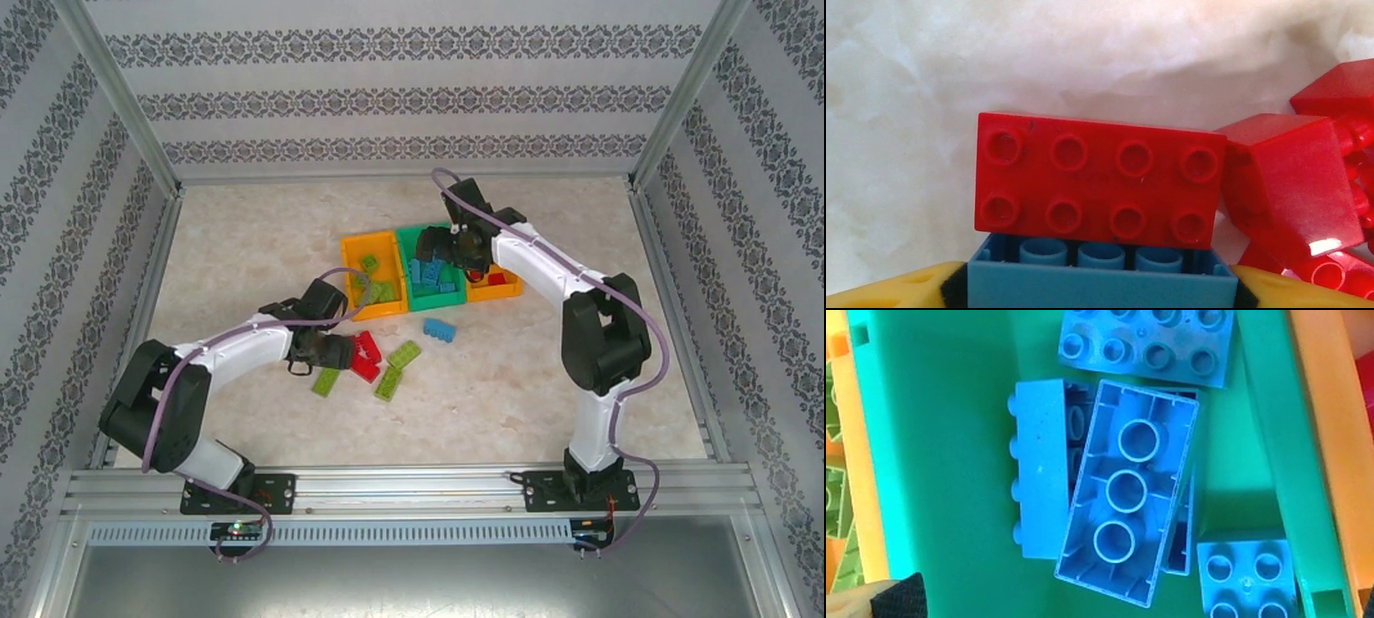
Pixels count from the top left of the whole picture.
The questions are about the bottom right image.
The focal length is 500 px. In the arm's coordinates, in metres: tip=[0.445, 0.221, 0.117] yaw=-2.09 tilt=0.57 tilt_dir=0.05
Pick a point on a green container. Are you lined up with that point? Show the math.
Green container: at (1280, 358)
Spot straight below the gripper: (1229, 512)
Gap right in the picture ≈ 0.023 m
Gap up in the picture ≈ 0.048 m
Picture right, in the arm's axes = (cos(yaw), sin(yaw)) = (cos(-2.09), sin(-2.09)) = (-0.496, -0.868)
Picture up, in the arm's axes = (-sin(yaw), cos(yaw)) = (0.868, -0.496)
Move = gap right * picture right + gap up * picture up = 0.023 * (-0.496, -0.868) + 0.048 * (0.868, -0.496) = (0.030, -0.044) m
New position = tip + move = (0.445, 0.221) + (0.030, -0.044) = (0.475, 0.177) m
Length of the move = sqrt(0.030^2 + (-0.044)^2) = 0.053 m
Lined up (within 0.02 m)? 0.053 >= 0.02, so no
